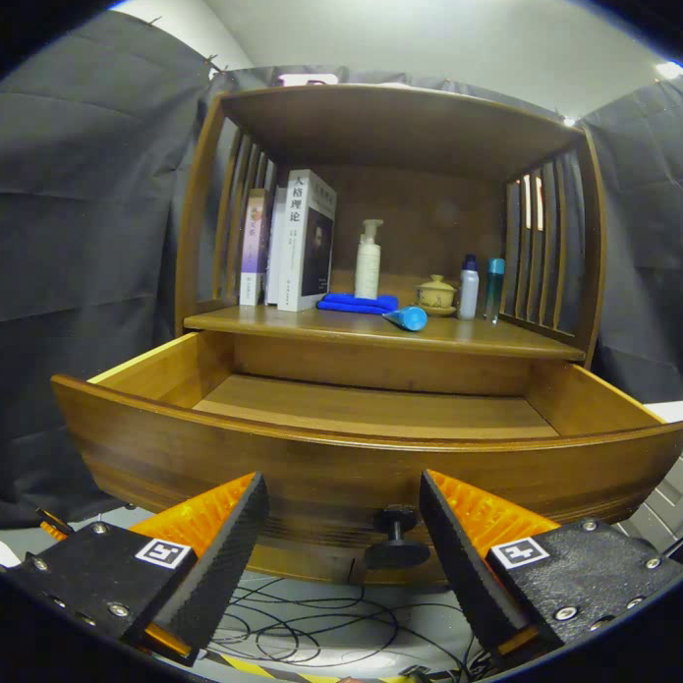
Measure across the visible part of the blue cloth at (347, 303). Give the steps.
Physical span ≈ 13.4 cm
Endpoints: (319, 302), (397, 305)
Span in the image = √((397 − 319)² + (305 − 302)²) = 78 px
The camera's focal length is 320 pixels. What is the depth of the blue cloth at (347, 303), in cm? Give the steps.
Distance = focal length × physical span / span in the image = 320 × 13.4 / 78 = 55.0 cm
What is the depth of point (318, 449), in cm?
15.2
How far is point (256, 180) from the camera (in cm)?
50.7
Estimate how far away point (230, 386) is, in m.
0.436
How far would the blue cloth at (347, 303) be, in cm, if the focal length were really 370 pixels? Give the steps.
Distance = focal length × physical span / span in the image = 370 × 13.4 / 78 = 63.6 cm
